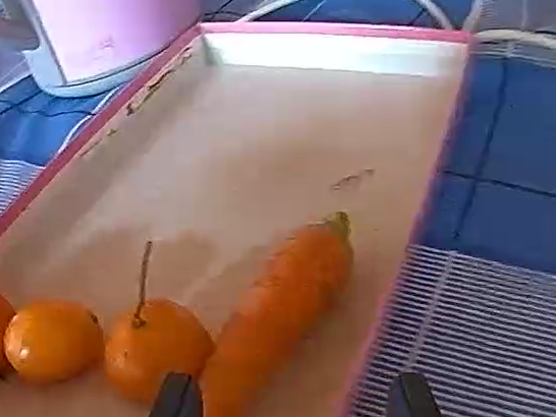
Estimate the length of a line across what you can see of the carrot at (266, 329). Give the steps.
True span: about 2.5 cm
Opposite edges: (235, 307), (293, 349)
Apparent span = sqrt((293 - 235)^2 + (349 - 307)^2) = 72 px
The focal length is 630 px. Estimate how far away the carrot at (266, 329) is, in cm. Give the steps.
Depth = focal length * true span / apparent span = 630 * 2.5 / 72 = 21.9 cm
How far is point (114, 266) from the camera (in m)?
0.285
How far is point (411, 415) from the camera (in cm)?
9.7
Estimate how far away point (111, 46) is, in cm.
40.4
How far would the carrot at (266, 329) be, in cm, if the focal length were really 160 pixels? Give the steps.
Depth = focal length * true span / apparent span = 160 * 2.5 / 72 = 5.6 cm
